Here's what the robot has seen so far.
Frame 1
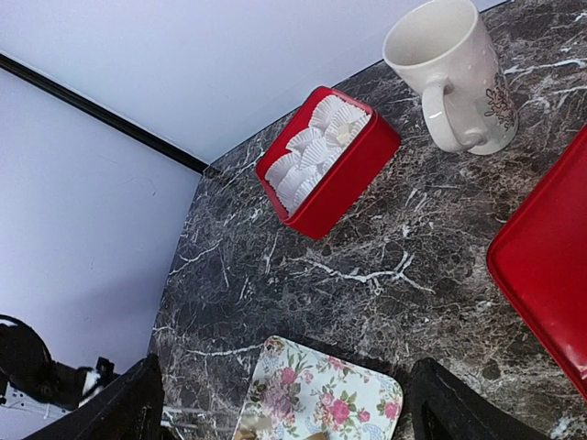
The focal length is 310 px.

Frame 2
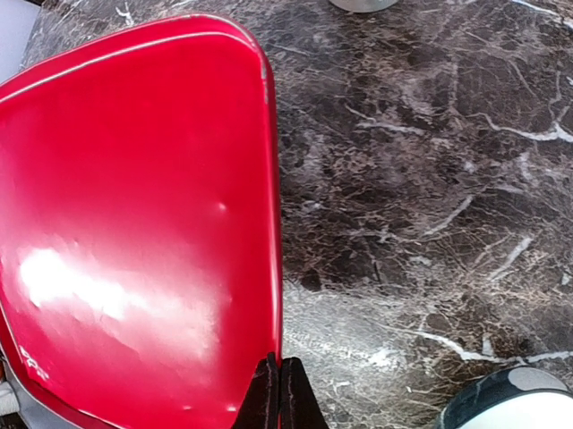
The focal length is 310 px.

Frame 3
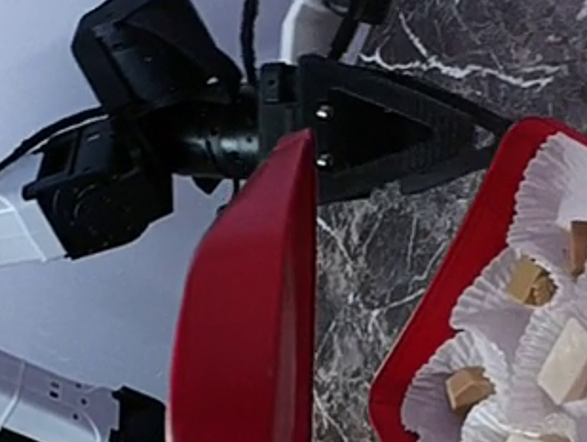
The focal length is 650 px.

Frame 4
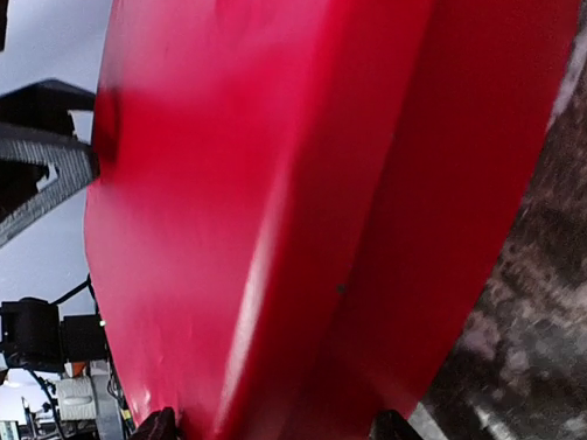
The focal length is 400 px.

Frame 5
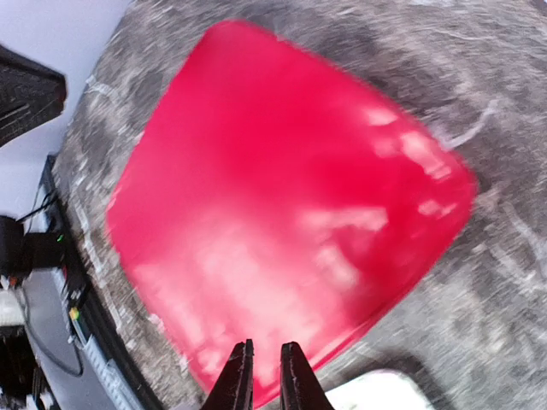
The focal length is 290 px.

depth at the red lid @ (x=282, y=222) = 133 millimeters
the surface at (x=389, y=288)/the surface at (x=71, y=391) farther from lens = the surface at (x=71, y=391)
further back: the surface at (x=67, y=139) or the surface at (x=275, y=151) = the surface at (x=67, y=139)
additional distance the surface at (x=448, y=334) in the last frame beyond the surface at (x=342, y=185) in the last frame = 23 millimeters
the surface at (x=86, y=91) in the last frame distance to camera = 392 millimeters
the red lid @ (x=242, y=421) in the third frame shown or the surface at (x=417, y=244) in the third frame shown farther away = the surface at (x=417, y=244) in the third frame shown
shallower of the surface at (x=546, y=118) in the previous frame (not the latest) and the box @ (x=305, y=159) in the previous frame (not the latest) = the box @ (x=305, y=159) in the previous frame (not the latest)
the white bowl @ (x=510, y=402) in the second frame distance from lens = 110 millimeters
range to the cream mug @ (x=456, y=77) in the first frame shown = 192 millimeters
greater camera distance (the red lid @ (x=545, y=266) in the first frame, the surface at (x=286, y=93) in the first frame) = the surface at (x=286, y=93) in the first frame
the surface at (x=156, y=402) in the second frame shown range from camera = 124 millimeters
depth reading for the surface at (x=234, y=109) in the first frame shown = 736 millimeters
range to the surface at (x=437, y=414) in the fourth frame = 96 millimeters
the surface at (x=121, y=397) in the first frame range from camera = 67 millimeters
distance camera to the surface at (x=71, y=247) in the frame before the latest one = 601 millimeters
